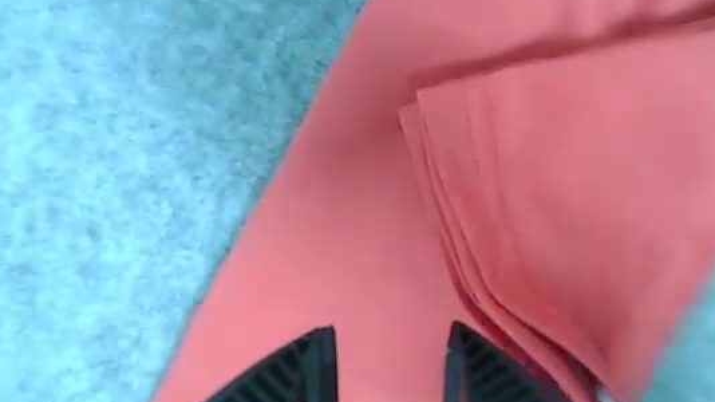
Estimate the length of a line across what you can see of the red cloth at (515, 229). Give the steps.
True size ~ 13.1 cm
Endpoints: (305, 122), (679, 313)
Size in the image = sqrt((679 - 305)**2 + (313 - 122)**2) = 420 px
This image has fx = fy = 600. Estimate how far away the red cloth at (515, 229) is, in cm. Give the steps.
Depth = focal length * true size / size in the image = 600 * 13.1 / 420 = 18.7 cm
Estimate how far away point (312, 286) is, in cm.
20.3
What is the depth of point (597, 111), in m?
0.177
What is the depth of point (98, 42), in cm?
19.5
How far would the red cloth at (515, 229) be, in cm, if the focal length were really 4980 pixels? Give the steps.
Depth = focal length * true size / size in the image = 4980 * 13.1 / 420 = 155.3 cm
